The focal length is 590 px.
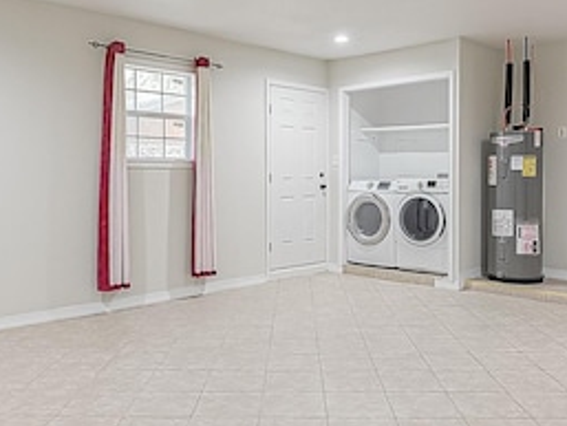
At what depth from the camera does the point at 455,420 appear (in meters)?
2.68

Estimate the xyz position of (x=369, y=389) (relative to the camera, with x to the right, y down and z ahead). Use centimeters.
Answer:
(45, 91, 309)

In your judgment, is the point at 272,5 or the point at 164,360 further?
the point at 272,5

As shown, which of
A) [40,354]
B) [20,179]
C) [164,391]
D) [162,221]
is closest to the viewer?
[164,391]

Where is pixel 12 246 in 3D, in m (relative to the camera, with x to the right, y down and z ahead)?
(-1.97, 0.23, 4.40)

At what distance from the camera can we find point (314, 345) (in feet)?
12.8

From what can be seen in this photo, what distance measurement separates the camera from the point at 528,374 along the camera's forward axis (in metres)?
3.28

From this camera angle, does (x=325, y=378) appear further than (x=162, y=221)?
No

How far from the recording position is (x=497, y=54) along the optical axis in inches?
232

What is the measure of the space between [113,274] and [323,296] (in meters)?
1.85

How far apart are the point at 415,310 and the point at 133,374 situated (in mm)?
2452

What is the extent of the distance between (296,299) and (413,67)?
2627 millimetres

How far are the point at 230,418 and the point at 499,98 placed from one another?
4.59 meters

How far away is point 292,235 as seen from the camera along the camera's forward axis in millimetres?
6362

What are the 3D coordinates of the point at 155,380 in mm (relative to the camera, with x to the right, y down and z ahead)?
(-681, 896, 3251)

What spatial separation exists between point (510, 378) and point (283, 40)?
377 cm

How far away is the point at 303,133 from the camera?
6382 mm

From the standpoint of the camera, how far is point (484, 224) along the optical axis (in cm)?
578

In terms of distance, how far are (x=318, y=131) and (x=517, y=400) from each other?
4.17 m

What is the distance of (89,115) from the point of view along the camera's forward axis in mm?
4751

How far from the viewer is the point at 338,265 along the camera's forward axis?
21.9ft

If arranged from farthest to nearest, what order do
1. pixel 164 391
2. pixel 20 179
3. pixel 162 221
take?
pixel 162 221
pixel 20 179
pixel 164 391
